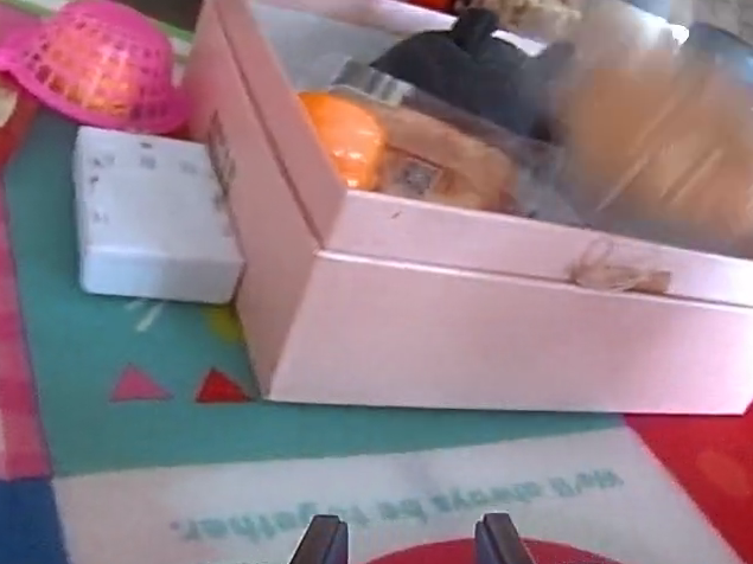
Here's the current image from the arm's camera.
**Would a 2 centimetres gap between the fingers be too small for the white block at (151, 209)?**
Yes

**with the white block at (151, 209) as reference, is the pink toy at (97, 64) up or down in the image**
up

**If the robot picked up the pink box at (368, 300), would it need to carry it left or right to reach the white block at (151, 209)?**
left

